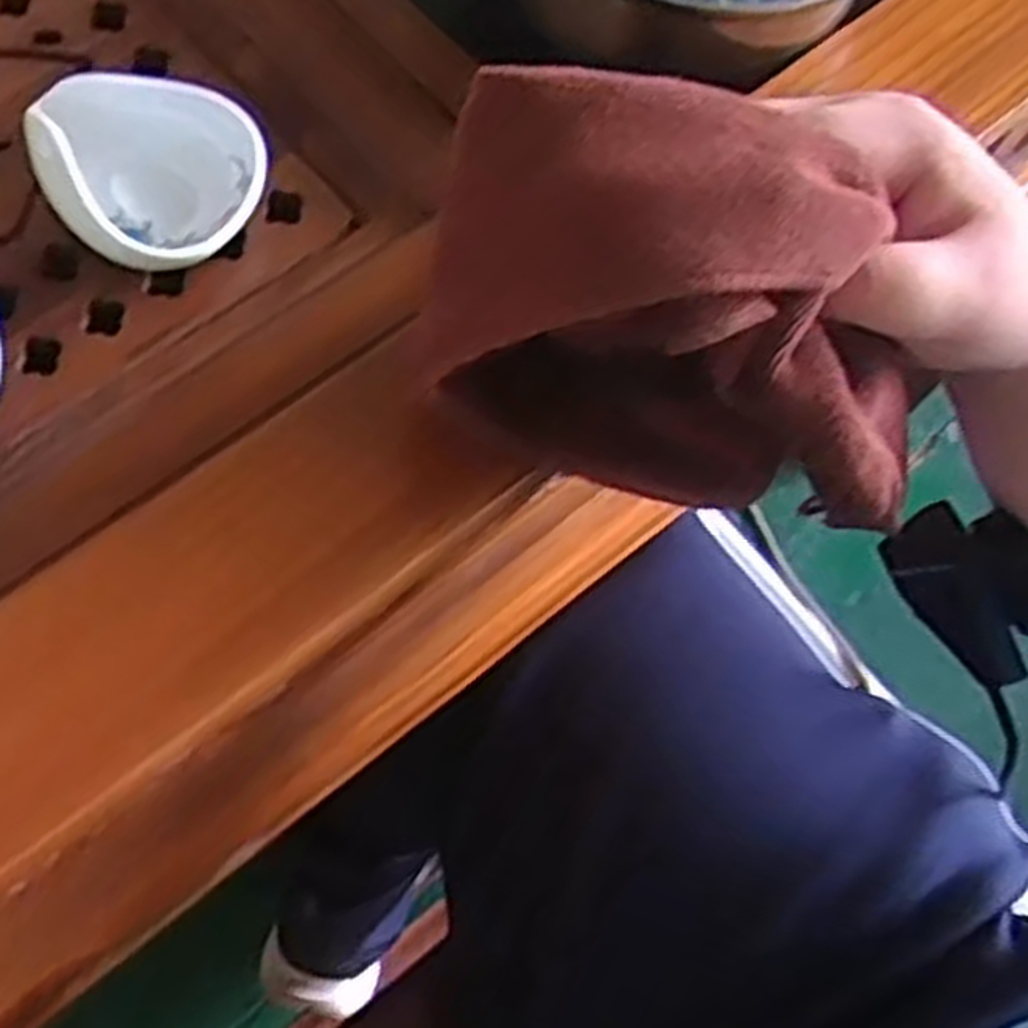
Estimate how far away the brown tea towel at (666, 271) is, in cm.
35.5
